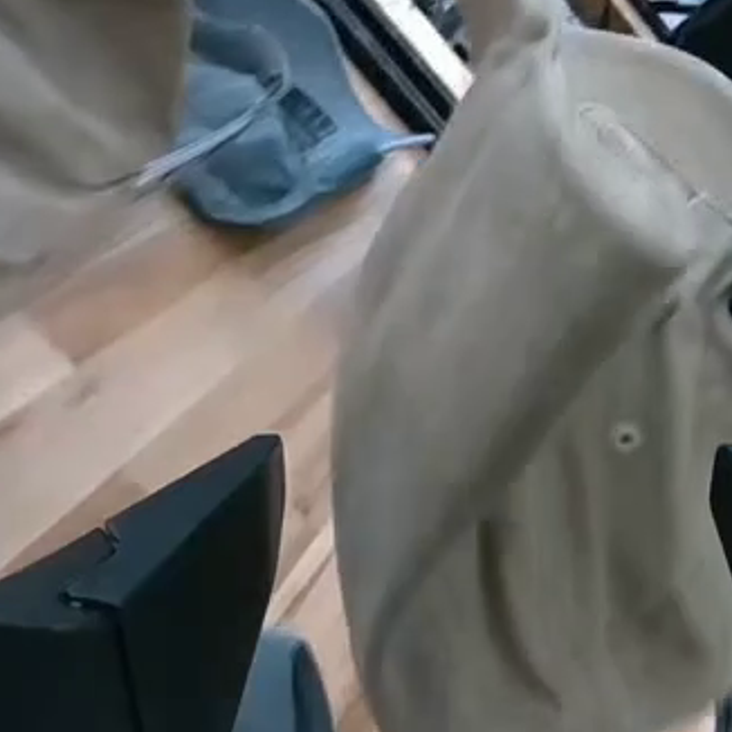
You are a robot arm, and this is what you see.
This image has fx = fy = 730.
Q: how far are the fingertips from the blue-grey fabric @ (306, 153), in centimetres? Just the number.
40.7

